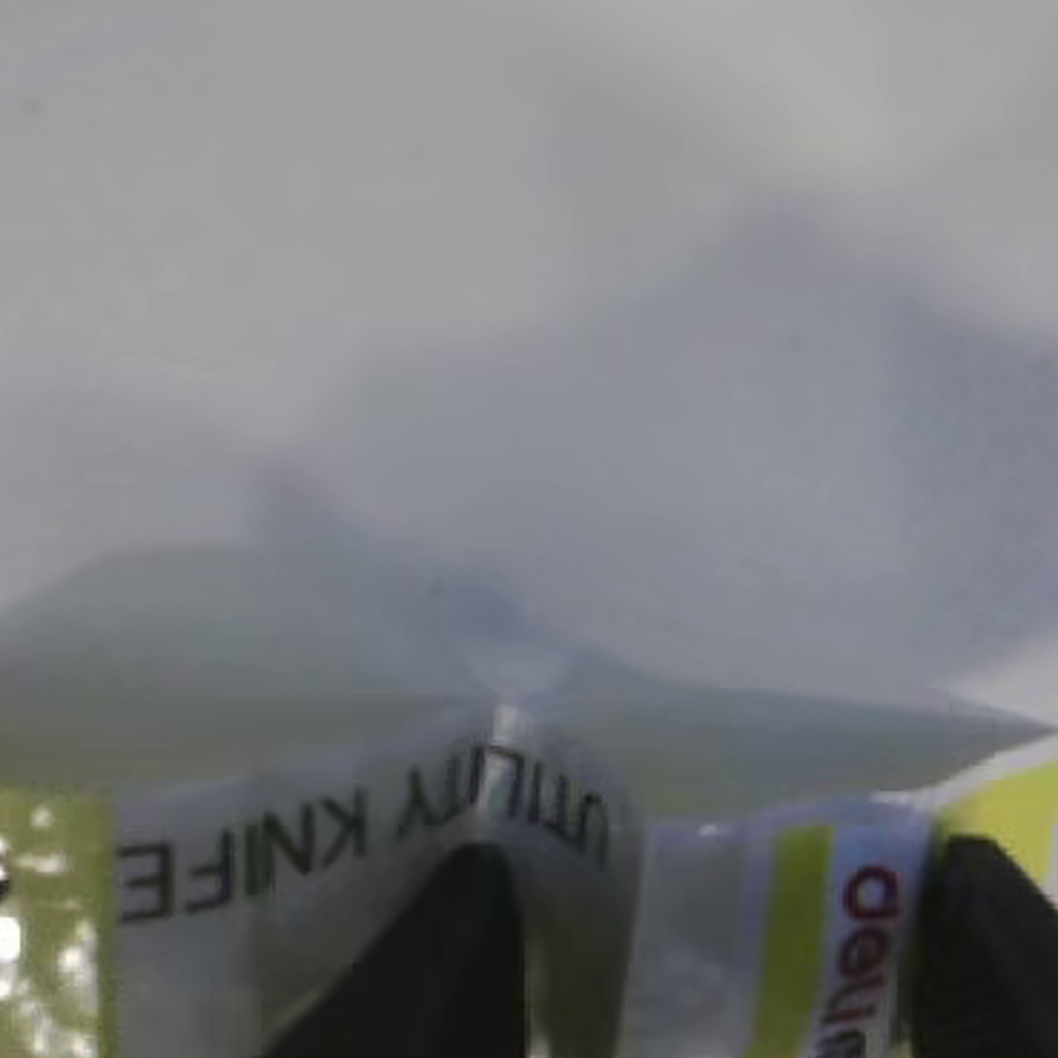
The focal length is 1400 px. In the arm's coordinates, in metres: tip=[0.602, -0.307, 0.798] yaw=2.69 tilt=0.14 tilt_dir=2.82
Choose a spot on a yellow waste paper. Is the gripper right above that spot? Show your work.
Yellow waste paper: at (795, 987)
Spot straight below the gripper: (711, 883)
Error right in the image ≈ 0.005 m
Error up in the image ≈ -0.002 m
Image right, in the arm's axes = (cos(yaw), sin(yaw)) = (cos(2.69), sin(2.69)) = (-0.900, 0.436)
Image up, in the arm's axes = (-sin(yaw), cos(yaw)) = (-0.436, -0.900)
Move = error right × image right + error up × image up = 0.005 × (-0.900, 0.436) + (-0.002) × (-0.436, -0.900) = (-0.004, 0.004) m
Target = tip + move = (0.602, -0.307) + (-0.004, 0.004) = (0.598, -0.303) m
Length of the move = √((-0.004)² + 0.004²) = 0.006 m
Lined up (within 0.02 m)? 0.006 < 0.02, so yes
